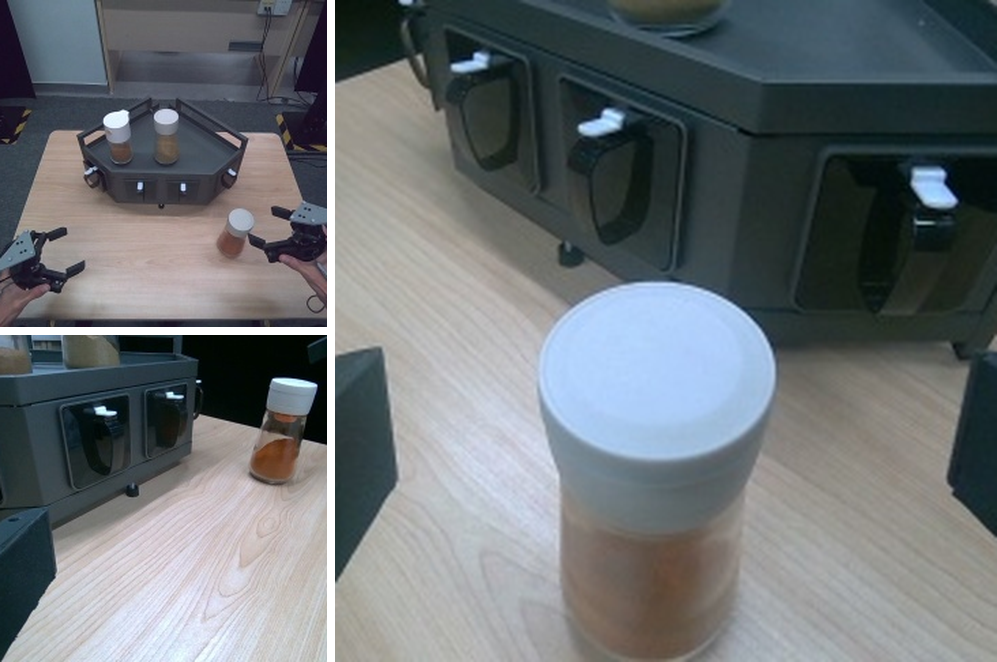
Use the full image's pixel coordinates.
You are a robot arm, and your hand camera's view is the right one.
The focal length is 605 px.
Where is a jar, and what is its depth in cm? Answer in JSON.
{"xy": [657, 467], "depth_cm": 14.2}
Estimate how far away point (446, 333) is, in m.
0.383
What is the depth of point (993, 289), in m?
0.308
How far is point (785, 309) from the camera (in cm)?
32.2
